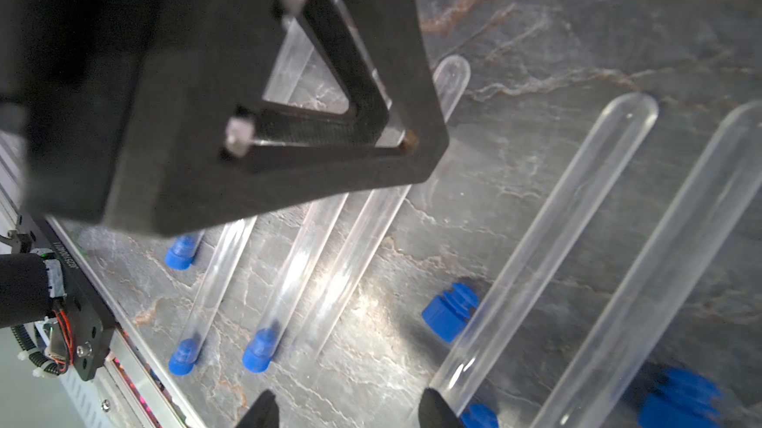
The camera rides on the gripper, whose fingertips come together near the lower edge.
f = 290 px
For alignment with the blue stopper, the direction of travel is right.
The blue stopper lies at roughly 12 cm from the camera.
